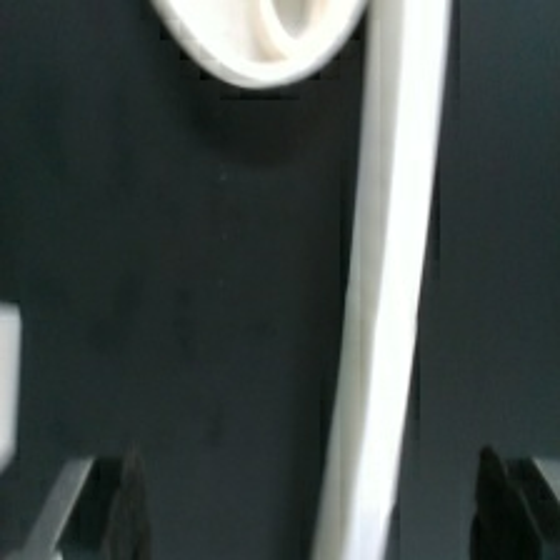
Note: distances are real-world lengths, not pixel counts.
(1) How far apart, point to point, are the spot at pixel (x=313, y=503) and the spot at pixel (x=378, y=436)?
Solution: 50 millimeters
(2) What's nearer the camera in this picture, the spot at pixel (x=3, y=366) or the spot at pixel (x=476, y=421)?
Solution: the spot at pixel (x=3, y=366)
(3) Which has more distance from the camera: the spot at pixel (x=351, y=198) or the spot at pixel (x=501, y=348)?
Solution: the spot at pixel (x=501, y=348)
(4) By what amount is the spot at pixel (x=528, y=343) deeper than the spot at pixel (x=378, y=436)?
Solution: 60 millimeters
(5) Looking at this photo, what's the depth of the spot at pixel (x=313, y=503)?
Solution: 215 millimeters
